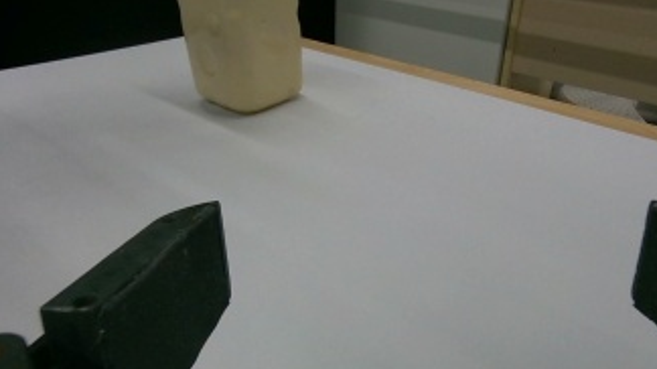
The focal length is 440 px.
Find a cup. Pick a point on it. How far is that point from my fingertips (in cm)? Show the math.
Where the fingertips would meet: pixel (427, 215), depth ≈ 11.2 cm
Cup: pixel (236, 3), depth ≈ 34.1 cm
Forward = object depth − fingertip depth = 34.1 − 11.2 = 22.9 cm
Right of the fingertips ≈ -13.0 cm
Down from the fingertips ≈ -15.2 cm
Straight-line distance = √(forward² + right² + down²) = √(22.9² + (-13.0)² + (-15.2)²) = 30.4 cm
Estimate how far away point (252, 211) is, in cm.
27.0
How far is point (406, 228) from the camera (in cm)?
26.2
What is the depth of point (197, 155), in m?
0.329
